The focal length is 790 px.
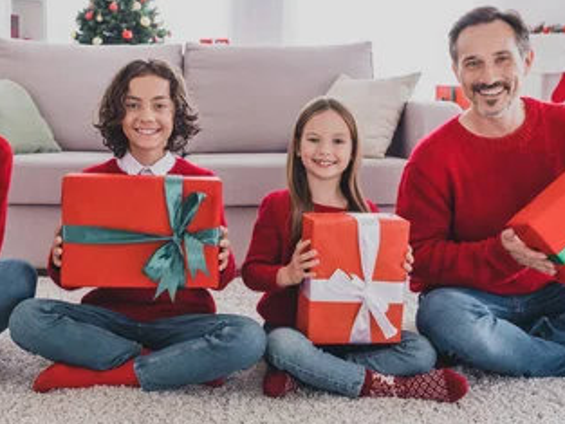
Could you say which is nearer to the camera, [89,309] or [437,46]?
[89,309]

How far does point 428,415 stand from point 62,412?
0.70 meters

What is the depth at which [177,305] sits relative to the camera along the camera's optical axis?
1.74m

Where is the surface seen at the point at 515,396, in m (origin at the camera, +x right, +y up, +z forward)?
(0.47, -0.38, 1.70)

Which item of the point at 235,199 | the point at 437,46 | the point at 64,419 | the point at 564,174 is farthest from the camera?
the point at 437,46

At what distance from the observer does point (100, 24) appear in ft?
16.1

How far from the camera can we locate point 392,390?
1665 mm

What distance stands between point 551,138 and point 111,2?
362 centimetres

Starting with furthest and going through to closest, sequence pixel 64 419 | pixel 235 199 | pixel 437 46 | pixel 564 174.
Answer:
pixel 437 46
pixel 235 199
pixel 564 174
pixel 64 419

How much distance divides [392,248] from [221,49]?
188 cm

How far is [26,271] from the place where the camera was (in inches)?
67.9

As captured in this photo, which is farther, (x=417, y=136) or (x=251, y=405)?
(x=417, y=136)

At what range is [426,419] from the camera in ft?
5.11

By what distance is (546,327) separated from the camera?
6.15 ft

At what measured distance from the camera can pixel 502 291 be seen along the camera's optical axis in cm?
189

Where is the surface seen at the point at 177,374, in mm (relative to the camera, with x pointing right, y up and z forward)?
(-213, -329, 1597)

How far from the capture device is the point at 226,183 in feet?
8.92

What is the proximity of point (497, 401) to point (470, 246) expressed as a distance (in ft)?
1.09

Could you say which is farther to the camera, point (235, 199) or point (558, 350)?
point (235, 199)

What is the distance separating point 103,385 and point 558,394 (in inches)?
37.0

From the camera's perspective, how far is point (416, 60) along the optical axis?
5.12 m

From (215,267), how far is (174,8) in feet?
15.5

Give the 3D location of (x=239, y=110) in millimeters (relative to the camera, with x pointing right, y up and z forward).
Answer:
(-175, 407, 3160)
